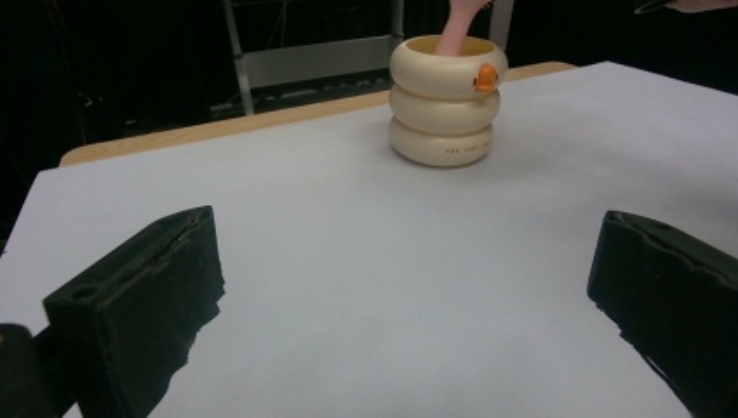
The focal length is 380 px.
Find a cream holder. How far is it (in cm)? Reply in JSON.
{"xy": [444, 94], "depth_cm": 31.2}
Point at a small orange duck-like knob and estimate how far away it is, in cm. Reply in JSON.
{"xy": [484, 80], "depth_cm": 30.3}
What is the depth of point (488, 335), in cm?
20.9
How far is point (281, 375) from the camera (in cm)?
19.2
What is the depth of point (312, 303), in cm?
22.9
